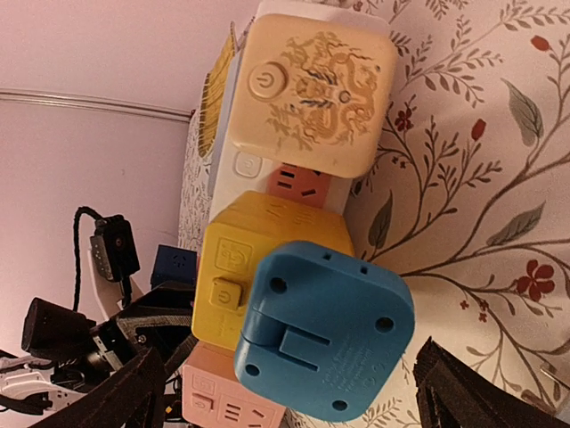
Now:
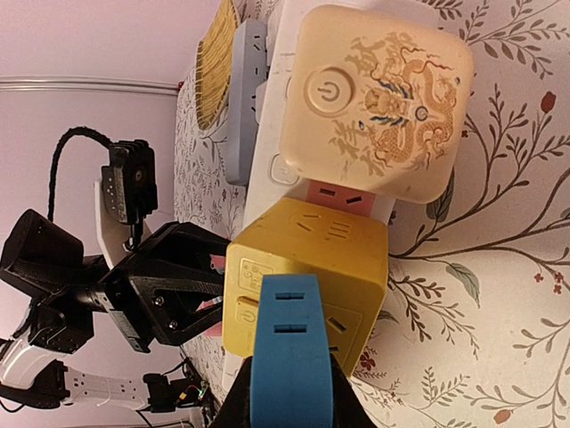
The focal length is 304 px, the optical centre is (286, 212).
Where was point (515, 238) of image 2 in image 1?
[443, 265]
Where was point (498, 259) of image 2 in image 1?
[428, 285]
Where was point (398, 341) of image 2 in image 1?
hidden
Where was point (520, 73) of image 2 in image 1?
[454, 103]
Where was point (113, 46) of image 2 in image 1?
[130, 72]
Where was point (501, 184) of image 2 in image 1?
[432, 212]
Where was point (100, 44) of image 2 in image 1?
[118, 68]
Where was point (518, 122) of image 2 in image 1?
[450, 151]
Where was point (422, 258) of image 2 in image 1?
hidden
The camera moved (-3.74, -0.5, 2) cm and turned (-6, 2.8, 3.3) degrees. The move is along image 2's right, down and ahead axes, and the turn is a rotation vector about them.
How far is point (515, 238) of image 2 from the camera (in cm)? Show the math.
Same point in image 1: (443, 265)
Lens distortion: too large to triangulate
Depth by eye ≈ 11.0 cm
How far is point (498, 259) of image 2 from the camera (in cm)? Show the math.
Same point in image 1: (428, 285)
Lens distortion: too large to triangulate
Depth by eye ≈ 11.8 cm
